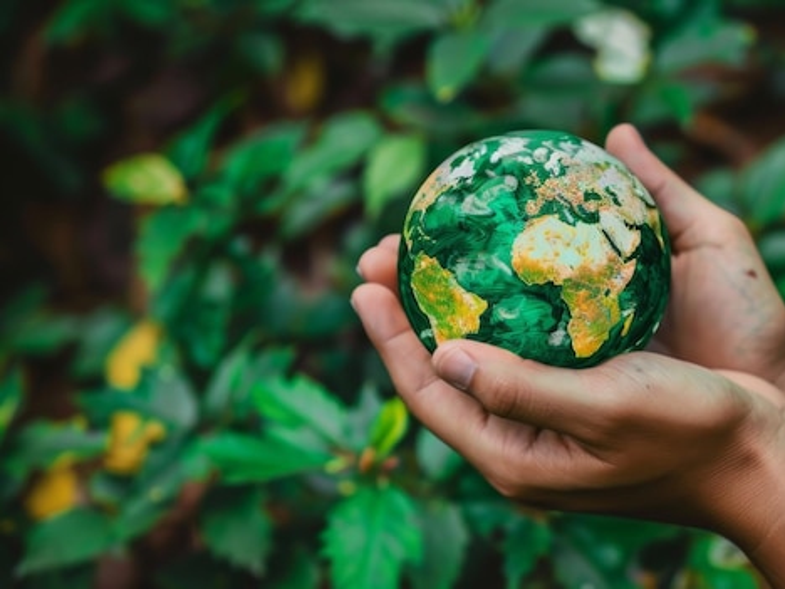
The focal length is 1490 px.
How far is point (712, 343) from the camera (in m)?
0.658
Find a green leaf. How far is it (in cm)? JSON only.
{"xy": [257, 458], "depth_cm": 61.0}
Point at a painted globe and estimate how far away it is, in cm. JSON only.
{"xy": [535, 252], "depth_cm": 57.1}
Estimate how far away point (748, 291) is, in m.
0.648
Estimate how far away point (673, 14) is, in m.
0.793
